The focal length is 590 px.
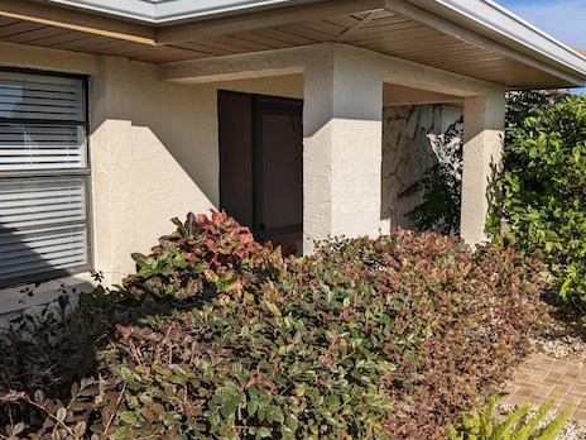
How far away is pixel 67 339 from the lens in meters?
2.98

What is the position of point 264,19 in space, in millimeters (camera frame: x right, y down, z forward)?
(-195, -1366, 4049)

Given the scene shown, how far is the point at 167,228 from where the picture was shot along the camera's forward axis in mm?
6139

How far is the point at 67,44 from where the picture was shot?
15.8 ft

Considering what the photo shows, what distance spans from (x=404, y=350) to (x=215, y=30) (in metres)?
2.63

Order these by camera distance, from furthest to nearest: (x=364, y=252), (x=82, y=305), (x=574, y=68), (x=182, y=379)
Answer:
(x=574, y=68) → (x=364, y=252) → (x=82, y=305) → (x=182, y=379)

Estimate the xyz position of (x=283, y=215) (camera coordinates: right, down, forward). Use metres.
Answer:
(-0.14, -0.06, 8.34)

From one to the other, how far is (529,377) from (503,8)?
3339mm

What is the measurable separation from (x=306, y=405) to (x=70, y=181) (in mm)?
3718

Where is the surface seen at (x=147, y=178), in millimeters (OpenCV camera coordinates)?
(-1454, -409, 5878)

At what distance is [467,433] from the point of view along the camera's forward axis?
3875mm

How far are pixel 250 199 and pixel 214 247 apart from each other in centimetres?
246

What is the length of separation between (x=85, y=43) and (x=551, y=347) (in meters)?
5.55

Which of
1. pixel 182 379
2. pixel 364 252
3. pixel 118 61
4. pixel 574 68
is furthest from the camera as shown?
pixel 574 68

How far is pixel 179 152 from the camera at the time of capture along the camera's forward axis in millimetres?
6202

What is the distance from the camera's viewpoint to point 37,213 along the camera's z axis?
518cm

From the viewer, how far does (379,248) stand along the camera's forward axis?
467 centimetres

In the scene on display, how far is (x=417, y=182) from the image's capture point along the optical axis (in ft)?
35.8

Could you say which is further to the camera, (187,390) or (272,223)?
(272,223)

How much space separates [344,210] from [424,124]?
6673 millimetres

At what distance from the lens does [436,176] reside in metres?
10.7

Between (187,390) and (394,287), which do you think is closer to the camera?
(187,390)

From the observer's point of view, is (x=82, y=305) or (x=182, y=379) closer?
(x=182, y=379)
